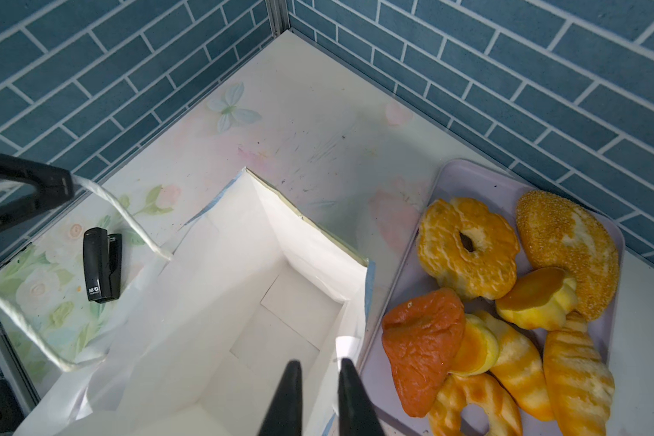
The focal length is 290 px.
How far must the end effector move forward until its tips are level with the striped croissant seen at column 580, row 378? Roughly is fine.
146 mm
Where does the striped croissant seen at column 580, row 378 sit laterally compared with the fingertips? Roughly is fine.
298 mm to the right
In the direction the gripper is pointing, how far off is the long dark-orange loaf seen at column 425, row 323? Roughly is fine.
188 mm
Which side of the fingers is the long dark-orange loaf seen at column 425, row 323 on, and how far over? Roughly is fine.
132 mm to the right
To line the tool tip up with the striped croissant seen at column 580, row 378, do you move up or down in the image?
down
